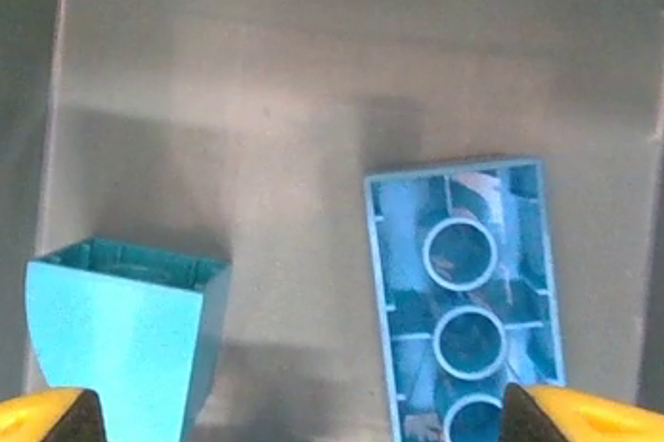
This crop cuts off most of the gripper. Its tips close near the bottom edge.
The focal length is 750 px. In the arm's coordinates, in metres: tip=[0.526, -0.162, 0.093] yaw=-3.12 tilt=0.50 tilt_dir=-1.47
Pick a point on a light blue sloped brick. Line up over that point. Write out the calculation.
Light blue sloped brick: at (125, 341)
Spot straight below the gripper: (312, 324)
Error right in the picture ≈ -0.032 m
Error up in the picture ≈ 0.003 m
Picture right, in the arm's axes = (cos(yaw), sin(yaw)) = (cos(-3.12), sin(-3.12)) = (-1.000, -0.022)
Picture up, in the arm's axes = (-sin(yaw), cos(yaw)) = (0.022, -1.000)
Move = error right * picture right + error up * picture up = -0.032 * (-1.000, -0.022) + 0.003 * (0.022, -1.000) = (0.032, -0.002) m
Goal = tip + move = (0.526, -0.162) + (0.032, -0.002) = (0.558, -0.164) m
Distance to move = sqrt(0.032^2 + (-0.002)^2) = 0.032 m
Lined up already (within 0.02 m)? 0.032 >= 0.02, so no
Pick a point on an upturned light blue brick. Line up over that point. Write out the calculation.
Upturned light blue brick: at (464, 333)
Spot straight below the gripper: (312, 324)
Error right in the picture ≈ 0.028 m
Error up in the picture ≈ 0.001 m
Picture right, in the arm's axes = (cos(yaw), sin(yaw)) = (cos(-3.12), sin(-3.12)) = (-1.000, -0.022)
Picture up, in the arm's axes = (-sin(yaw), cos(yaw)) = (0.022, -1.000)
Move = error right * picture right + error up * picture up = 0.028 * (-1.000, -0.022) + 0.001 * (0.022, -1.000) = (-0.028, -0.002) m
Goal = tip + move = (0.526, -0.162) + (-0.028, -0.002) = (0.498, -0.164) m
Distance to move = sqrt((-0.028)^2 + (-0.002)^2) = 0.028 m
Lined up already (within 0.02 m)? 0.028 >= 0.02, so no
